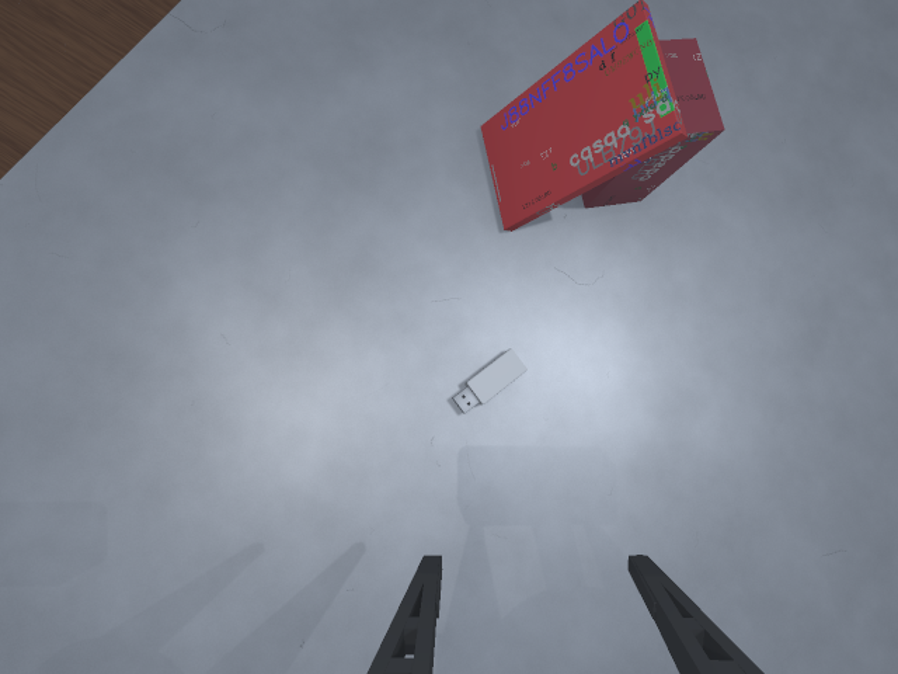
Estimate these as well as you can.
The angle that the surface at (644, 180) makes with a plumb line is 0 deg.
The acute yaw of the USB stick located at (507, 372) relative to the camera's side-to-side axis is 37 deg.
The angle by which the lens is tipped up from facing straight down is 14 deg.
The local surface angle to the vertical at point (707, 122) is 90 deg.
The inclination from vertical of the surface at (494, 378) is 90 deg.
